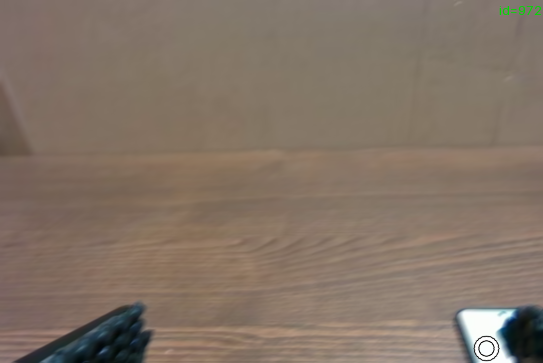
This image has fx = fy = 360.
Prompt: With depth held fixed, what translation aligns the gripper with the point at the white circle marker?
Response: 5.2 inches right, then 5.9 inches down

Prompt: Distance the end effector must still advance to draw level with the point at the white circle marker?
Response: 4.9 inches

